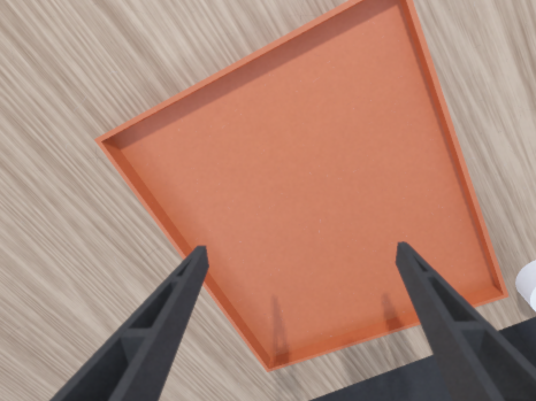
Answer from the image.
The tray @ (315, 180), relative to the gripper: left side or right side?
The side of the gripper that the tray @ (315, 180) is on is the right.
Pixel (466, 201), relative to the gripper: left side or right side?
The side of the gripper that pixel (466, 201) is on is the right.
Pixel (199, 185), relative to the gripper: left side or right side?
The side of the gripper that pixel (199, 185) is on is the left.
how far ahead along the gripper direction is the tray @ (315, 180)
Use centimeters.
To be level with the tray @ (315, 180), the gripper must still advance 10.6 centimeters.
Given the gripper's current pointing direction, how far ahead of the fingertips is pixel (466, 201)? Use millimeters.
Pixel (466, 201) lies ahead of the gripper tips, along the gripper axis, by 99 millimeters.
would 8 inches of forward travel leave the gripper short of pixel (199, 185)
no
